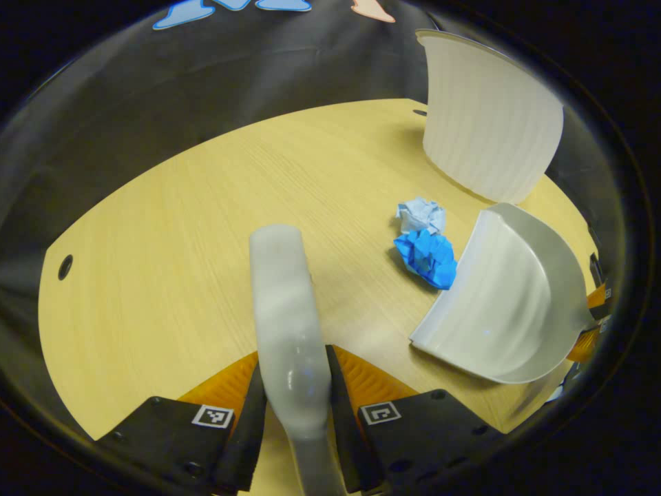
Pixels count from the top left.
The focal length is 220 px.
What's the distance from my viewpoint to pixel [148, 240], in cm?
That's 20.2 centimetres.
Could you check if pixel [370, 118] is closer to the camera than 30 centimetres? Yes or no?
No
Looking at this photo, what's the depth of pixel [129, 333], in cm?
Somewhere near 13.2 centimetres.
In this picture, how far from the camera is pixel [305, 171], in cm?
Somewhere near 27.3 centimetres.
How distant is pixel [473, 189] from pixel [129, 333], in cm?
My estimate is 45.5 centimetres.
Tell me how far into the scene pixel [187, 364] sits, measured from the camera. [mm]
About 128 millimetres.
